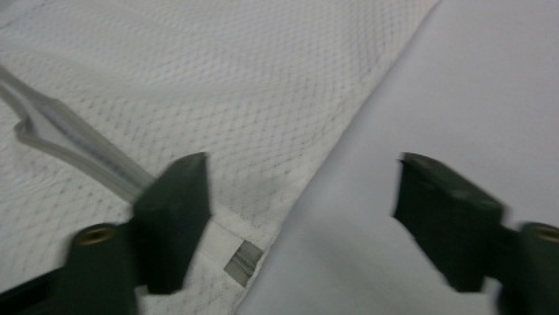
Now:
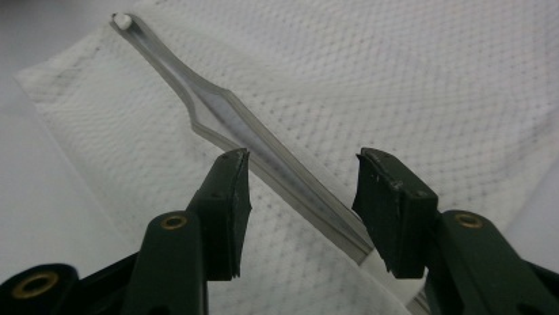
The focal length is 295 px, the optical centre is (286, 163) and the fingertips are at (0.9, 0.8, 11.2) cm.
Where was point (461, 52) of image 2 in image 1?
[286, 50]
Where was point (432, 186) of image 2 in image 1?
[244, 159]
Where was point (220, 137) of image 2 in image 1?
[51, 145]
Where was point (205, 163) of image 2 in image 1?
[36, 171]
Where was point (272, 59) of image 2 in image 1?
[117, 71]
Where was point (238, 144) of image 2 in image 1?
[71, 150]
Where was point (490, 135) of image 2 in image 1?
[304, 113]
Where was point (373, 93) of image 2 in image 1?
[207, 91]
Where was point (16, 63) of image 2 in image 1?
out of view
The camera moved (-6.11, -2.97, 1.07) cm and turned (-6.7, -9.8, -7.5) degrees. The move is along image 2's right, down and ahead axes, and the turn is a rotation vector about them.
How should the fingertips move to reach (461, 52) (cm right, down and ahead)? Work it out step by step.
In image 1: (286, 50)
Lens distortion: small
Without the rotation = (286, 50) rotated by (6.7, 9.8, 7.5) degrees = (357, 10)
Disparity in x = 357 - 461 = -104 px
Pixels from centre = 357 - 286 = 71 px
Depth = (focal length × move right - pixels from centre × move ahead) / disparity = (295 × (-6.11) - 71 × 1.07) / (-104) = (-1802.45 - 75.97) / (-104) = -1878.42 / (-104) = 18.1 cm
Right of the camera ≈ 10.9 cm
Down from the camera ≈ -6.9 cm
From the fingertips = (right, down, depth) - fingertips = (10.9, -6.9, 18.1) - (0.9, 0.8, 11.2) = (10.0, -7.7, 6.9) cm
If I closed now, would that point be between the fingertips? no
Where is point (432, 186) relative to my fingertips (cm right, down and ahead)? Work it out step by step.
In image 1: (244, 159)
Lens distortion: small
Without the rotation = (244, 159) rotated by (6.7, 9.8, 7.5) degrees = (298, 122)
Disparity in x = 298 - 432 = -134 px
Pixels from centre = 298 - 286 = 12 px
Depth = (focal length × move right - pixels from centre × move ahead) / disparity = (295 × (-6.11) - 12 × 1.07) / (-134) = (-1802.45 - 12.84) / (-134) = -1815.29 / (-134) = 13.5 cm
Right of the camera = (x - centre x) × depth / focal length = (432 - 286) × 13.5 / 295 = 6.7 cm
Down from the camera = (y - centre y) × depth / focal length = (186 - 163) × 13.5 / 295 = 1.1 cm
From the fingertips = (right, down, depth) - fingertips = (6.7, 1.1, 13.5) - (0.9, 0.8, 11.2) = (5.8, 0.3, 2.3) cm
If I closed now, would that point be between the fingertips? no
